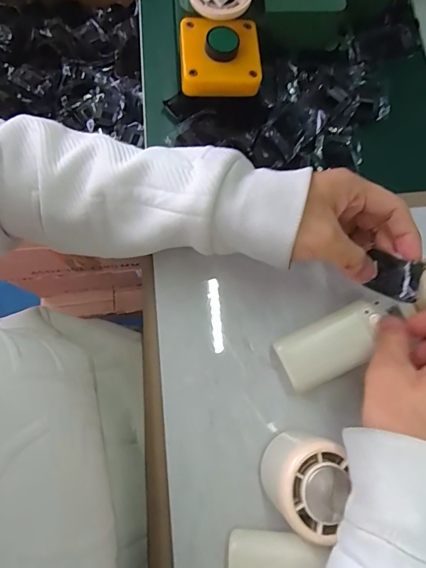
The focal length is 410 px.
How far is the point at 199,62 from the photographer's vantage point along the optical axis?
12.74 inches

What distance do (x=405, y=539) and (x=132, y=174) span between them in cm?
24.6

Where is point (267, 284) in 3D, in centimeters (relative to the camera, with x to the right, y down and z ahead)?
(4.5, -0.1, 34.4)

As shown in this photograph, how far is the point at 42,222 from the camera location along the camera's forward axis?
28.8cm

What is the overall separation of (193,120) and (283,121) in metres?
0.08

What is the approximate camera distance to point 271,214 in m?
0.25

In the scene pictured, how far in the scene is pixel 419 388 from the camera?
0.23m

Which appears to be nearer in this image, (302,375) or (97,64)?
(302,375)

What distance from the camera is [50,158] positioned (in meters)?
0.28

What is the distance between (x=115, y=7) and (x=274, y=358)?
25.73 inches

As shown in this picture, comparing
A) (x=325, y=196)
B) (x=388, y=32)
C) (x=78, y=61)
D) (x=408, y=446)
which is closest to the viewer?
(x=408, y=446)

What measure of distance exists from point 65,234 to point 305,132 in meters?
0.23

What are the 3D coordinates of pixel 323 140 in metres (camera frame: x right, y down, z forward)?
(0.102, -0.134, 0.365)

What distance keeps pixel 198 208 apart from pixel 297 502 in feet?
0.62

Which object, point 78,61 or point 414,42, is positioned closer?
point 414,42

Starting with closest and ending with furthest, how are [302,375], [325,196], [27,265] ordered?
[325,196], [302,375], [27,265]

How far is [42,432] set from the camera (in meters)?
0.25

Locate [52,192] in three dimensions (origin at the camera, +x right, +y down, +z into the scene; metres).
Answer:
(-0.112, -0.065, 0.279)

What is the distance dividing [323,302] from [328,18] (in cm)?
26.1

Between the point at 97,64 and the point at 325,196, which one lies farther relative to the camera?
the point at 97,64

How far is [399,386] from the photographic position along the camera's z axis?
0.24 meters

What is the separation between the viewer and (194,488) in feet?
1.03

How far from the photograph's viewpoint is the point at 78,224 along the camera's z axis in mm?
286
